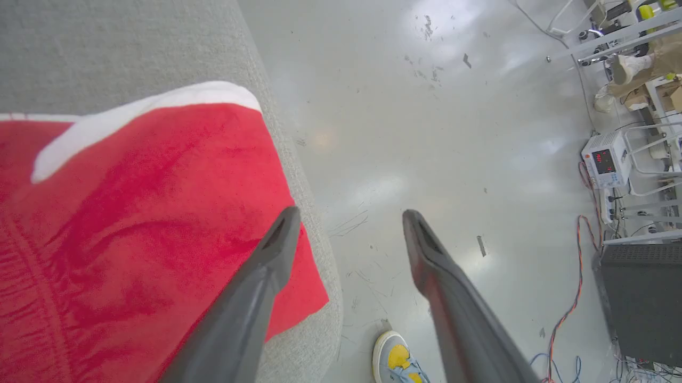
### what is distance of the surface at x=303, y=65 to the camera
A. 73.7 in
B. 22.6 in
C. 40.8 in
B

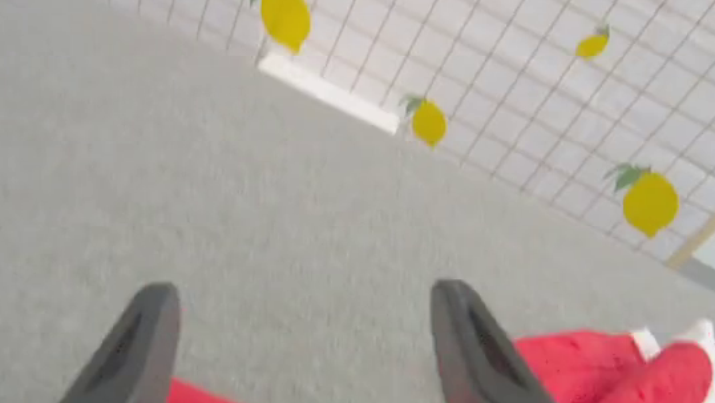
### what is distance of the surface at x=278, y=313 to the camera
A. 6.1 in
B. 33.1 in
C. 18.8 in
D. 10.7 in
D

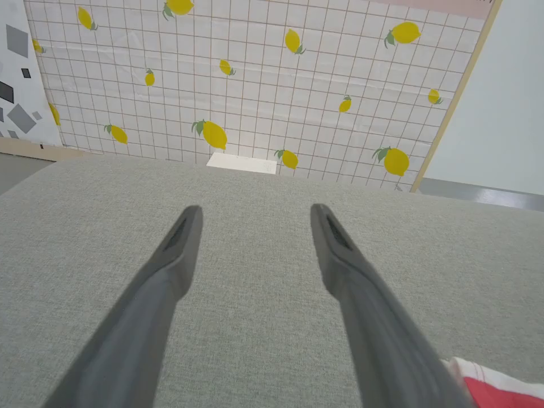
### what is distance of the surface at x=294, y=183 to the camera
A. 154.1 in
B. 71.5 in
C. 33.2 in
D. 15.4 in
D

